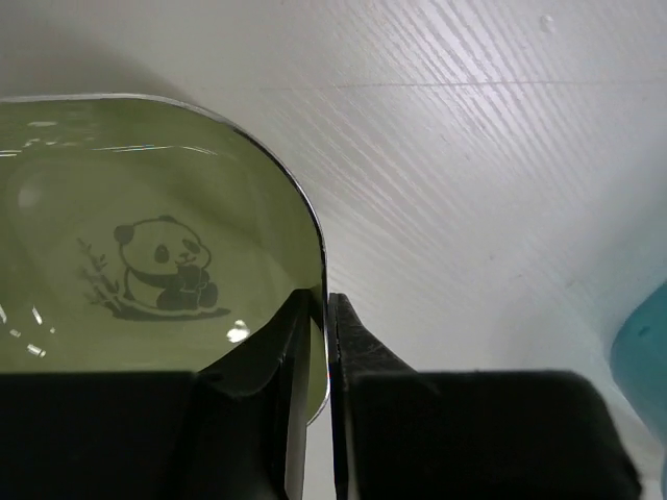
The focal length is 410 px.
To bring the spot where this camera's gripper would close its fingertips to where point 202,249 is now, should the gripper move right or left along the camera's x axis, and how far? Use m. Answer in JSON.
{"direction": "left", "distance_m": 0.046}

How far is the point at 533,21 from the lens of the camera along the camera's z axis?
145 mm

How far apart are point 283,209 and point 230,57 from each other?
5.5 cm

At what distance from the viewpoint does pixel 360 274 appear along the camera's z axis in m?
0.19

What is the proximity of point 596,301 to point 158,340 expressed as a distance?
0.751 feet

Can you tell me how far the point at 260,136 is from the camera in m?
0.15

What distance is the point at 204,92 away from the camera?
0.452 feet

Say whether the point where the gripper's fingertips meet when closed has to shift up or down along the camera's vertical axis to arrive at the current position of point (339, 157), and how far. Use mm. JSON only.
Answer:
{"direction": "up", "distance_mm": 54}

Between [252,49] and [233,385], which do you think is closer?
[233,385]

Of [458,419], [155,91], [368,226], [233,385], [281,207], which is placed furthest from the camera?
[368,226]

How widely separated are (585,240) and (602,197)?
0.075ft

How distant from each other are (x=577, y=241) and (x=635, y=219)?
3.1cm

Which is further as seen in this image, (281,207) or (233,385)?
(281,207)

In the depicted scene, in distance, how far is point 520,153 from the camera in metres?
0.17

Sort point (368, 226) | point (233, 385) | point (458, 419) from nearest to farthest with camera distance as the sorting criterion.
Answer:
point (458, 419)
point (233, 385)
point (368, 226)

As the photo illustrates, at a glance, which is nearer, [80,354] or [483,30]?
[483,30]

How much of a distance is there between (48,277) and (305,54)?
127 millimetres

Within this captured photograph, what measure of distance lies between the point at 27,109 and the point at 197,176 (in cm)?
5.4

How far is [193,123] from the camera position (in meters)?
0.14

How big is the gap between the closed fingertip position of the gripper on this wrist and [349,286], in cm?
4.4

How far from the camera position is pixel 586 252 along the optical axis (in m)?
0.21

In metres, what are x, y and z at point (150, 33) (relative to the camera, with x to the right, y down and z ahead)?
(-0.058, -0.070, 0.127)

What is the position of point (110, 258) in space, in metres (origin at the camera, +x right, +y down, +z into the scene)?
(-0.086, 0.001, 0.155)

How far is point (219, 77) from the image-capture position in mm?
137

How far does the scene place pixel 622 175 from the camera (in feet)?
0.61

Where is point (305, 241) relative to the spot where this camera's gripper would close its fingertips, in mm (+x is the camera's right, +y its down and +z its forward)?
(-6, -22, 8)

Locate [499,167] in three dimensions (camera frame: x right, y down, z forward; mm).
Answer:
(70, -38, 173)
